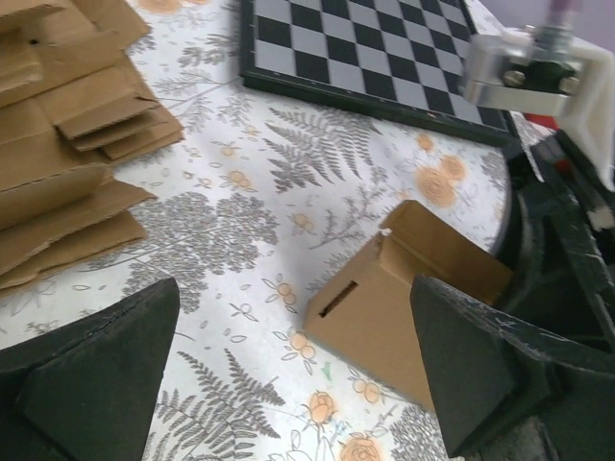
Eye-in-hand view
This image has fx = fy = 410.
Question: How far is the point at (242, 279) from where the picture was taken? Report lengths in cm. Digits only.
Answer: 28.2

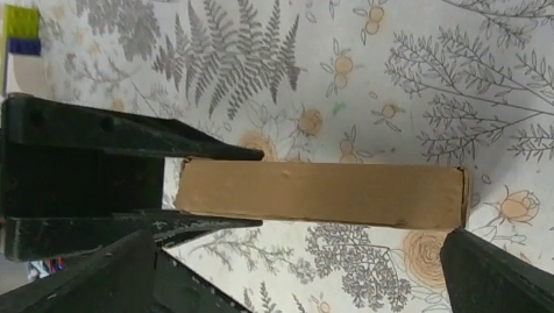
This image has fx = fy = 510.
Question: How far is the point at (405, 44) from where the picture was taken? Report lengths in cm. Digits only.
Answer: 29.1

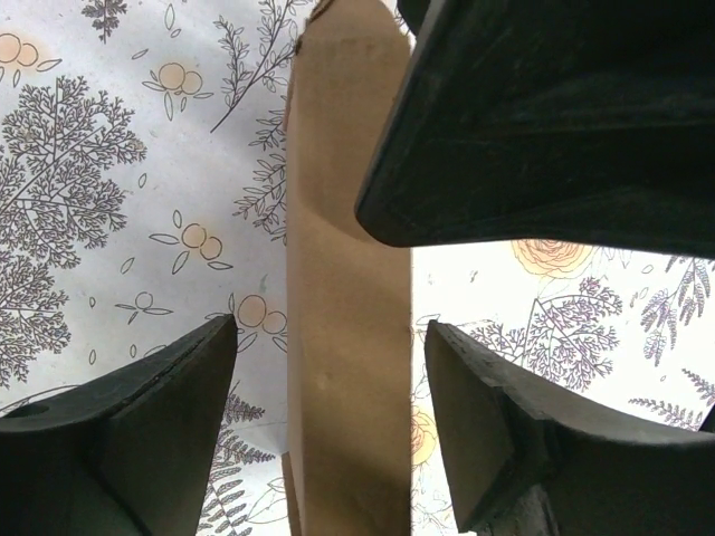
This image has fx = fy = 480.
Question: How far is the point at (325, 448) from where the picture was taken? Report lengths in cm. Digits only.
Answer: 10.5

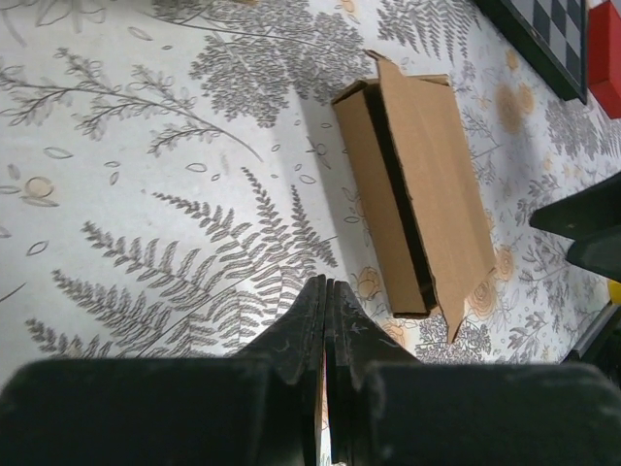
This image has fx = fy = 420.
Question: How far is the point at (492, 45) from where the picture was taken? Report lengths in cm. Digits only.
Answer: 36.2

